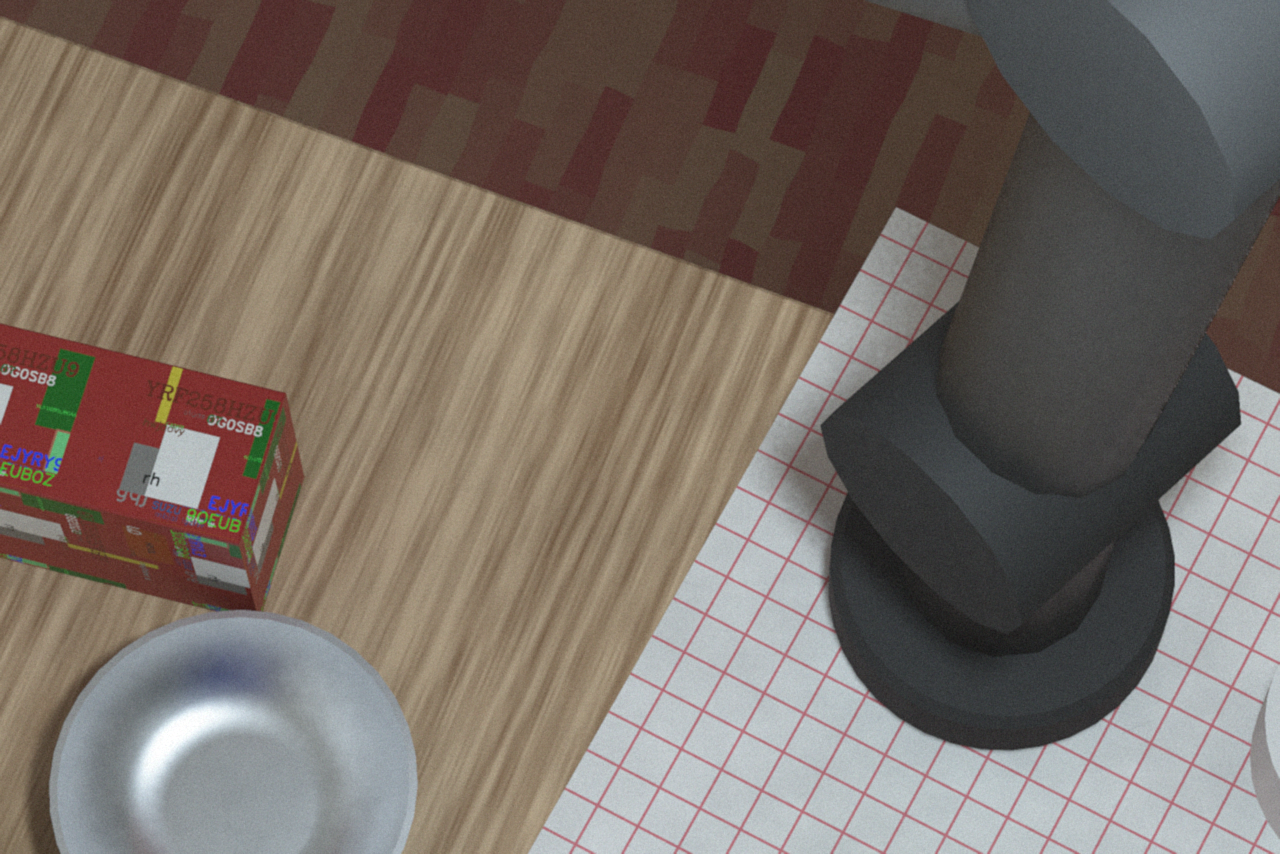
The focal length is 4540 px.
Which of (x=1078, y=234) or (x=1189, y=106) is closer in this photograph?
(x=1189, y=106)

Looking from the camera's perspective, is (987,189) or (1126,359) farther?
(987,189)

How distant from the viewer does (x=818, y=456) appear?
1.790 meters

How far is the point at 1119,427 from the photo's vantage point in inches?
58.35

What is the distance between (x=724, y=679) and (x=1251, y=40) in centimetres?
64.4

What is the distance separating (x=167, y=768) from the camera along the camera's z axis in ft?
5.718

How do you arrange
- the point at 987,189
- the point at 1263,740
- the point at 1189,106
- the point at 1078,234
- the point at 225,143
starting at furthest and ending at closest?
the point at 987,189, the point at 225,143, the point at 1263,740, the point at 1078,234, the point at 1189,106

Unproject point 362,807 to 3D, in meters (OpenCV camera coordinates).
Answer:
(-0.106, 0.145, 1.730)

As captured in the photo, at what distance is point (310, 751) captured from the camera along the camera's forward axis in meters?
1.745

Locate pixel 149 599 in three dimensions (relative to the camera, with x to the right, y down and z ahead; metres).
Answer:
(-0.192, 0.067, 1.772)

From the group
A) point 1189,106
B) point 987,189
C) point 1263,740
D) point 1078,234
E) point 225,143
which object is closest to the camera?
point 1189,106

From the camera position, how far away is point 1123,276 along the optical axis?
134.0 cm

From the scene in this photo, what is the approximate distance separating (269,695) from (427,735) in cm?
6.3

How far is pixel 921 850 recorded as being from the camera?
173.2 centimetres

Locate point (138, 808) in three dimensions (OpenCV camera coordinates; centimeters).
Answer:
(-19.2, 14.6, 173.6)

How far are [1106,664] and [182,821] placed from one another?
0.357 metres

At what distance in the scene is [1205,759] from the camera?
5.721 feet

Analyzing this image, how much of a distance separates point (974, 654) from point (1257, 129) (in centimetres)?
58.2

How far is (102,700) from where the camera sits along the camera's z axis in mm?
1729

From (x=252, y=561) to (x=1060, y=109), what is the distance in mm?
575

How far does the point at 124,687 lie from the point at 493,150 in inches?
40.82

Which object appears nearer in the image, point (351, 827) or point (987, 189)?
point (351, 827)

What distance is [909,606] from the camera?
173.0 cm
